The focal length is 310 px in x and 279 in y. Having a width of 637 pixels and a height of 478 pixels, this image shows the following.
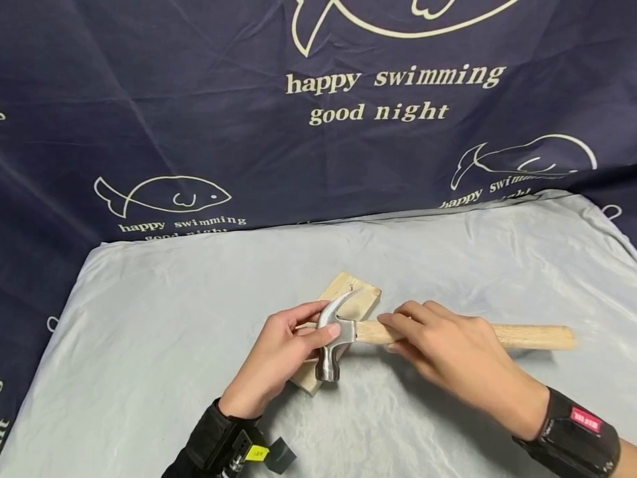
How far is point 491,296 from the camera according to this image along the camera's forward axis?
540 mm

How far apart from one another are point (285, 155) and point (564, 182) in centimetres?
56.5

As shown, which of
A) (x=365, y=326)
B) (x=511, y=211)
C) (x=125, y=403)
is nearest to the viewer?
(x=365, y=326)

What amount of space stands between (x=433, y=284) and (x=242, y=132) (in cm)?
42.2

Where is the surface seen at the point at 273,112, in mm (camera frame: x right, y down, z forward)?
(-60, -187, 410)

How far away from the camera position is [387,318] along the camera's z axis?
380 millimetres

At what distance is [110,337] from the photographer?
51.3cm

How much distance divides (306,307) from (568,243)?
528 mm

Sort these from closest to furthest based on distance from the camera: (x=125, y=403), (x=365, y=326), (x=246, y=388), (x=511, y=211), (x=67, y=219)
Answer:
(x=246, y=388) < (x=365, y=326) < (x=125, y=403) < (x=67, y=219) < (x=511, y=211)

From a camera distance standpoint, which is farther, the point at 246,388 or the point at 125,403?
the point at 125,403

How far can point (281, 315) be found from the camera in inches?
14.79

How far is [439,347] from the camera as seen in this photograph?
1.030 ft

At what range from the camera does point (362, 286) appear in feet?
1.652

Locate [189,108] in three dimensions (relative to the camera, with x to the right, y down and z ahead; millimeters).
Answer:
(-163, -183, 382)

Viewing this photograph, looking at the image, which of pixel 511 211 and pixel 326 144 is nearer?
pixel 326 144

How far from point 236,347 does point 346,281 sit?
0.707ft

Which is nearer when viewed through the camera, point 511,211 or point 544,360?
point 544,360

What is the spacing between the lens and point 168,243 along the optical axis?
646mm

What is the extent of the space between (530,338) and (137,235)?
0.707 meters

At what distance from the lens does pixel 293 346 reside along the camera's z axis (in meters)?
0.338

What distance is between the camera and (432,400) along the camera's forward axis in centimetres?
43.4

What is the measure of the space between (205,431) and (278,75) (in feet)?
1.432

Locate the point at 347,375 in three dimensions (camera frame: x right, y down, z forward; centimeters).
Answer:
(4.3, 22.3, 45.9)
